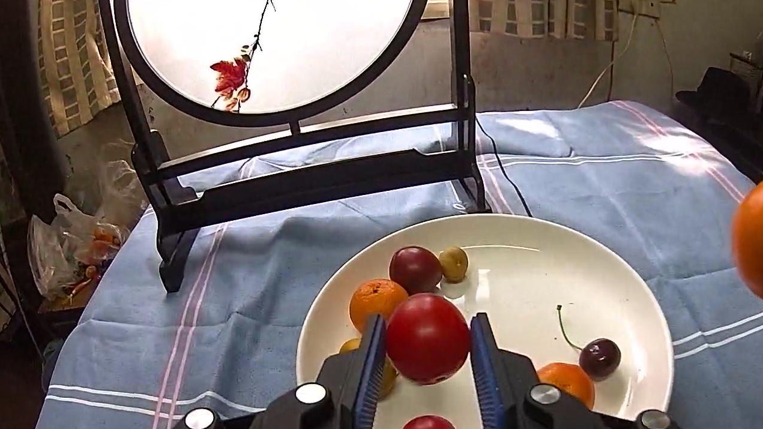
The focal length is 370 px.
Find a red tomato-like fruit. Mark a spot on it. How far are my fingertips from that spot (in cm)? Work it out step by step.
Where the fingertips would meet: pixel (425, 330), depth ≈ 13.1 cm
Red tomato-like fruit: pixel (426, 338), depth ≈ 11.2 cm
Forward = object depth − fingertip depth = 11.2 − 13.1 = -1.9 cm
Right of the fingertips ≈ 0.0 cm
Down from the fingertips ≈ -0.2 cm
Straight-line distance = √(forward² + right² + down²) = √((-1.9)² + 0.0² + (-0.2)²) = 1.9 cm
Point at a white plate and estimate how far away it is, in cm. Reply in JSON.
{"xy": [526, 265], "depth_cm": 30.9}
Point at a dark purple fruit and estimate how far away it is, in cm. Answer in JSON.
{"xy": [600, 357], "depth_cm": 21.0}
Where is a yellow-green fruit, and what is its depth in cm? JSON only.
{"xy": [453, 260], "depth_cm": 29.8}
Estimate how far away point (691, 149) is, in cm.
47.0
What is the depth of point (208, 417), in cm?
6.4
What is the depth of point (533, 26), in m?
0.76
